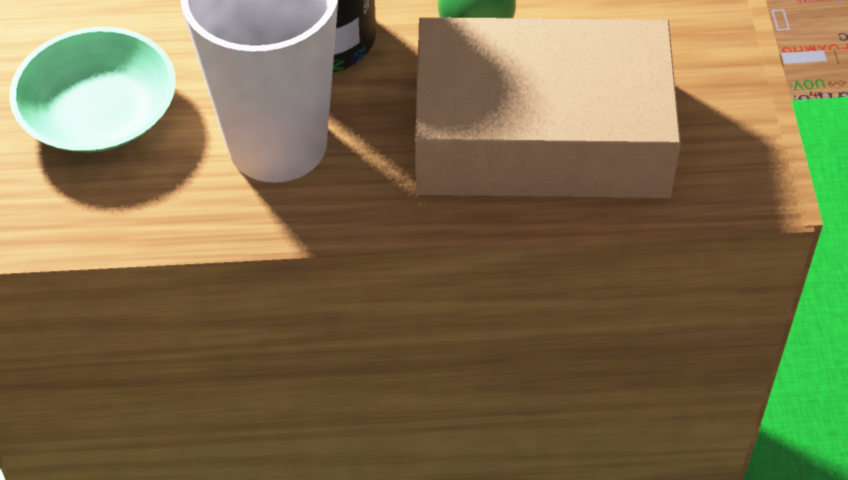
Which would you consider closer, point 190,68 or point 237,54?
point 237,54

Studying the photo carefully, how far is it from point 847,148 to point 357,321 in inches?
28.26

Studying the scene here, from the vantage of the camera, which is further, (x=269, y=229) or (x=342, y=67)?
(x=342, y=67)

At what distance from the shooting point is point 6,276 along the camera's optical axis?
2.697 ft

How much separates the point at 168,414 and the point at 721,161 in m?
0.337

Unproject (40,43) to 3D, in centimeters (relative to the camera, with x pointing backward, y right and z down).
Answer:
(-91.2, -21.0, -10.8)

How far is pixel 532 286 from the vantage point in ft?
2.811

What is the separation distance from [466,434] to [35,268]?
28.3 centimetres

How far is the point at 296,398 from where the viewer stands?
0.931 metres

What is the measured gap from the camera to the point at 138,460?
0.976 metres

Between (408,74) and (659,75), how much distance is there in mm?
141

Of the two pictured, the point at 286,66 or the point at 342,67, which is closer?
the point at 286,66

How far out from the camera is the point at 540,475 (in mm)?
1020

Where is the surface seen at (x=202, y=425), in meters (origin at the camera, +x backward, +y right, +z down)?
(-0.948, -0.126, 0.106)

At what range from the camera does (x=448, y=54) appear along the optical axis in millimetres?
846

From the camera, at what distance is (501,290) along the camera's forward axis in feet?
2.815

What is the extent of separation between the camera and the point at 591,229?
0.835 metres
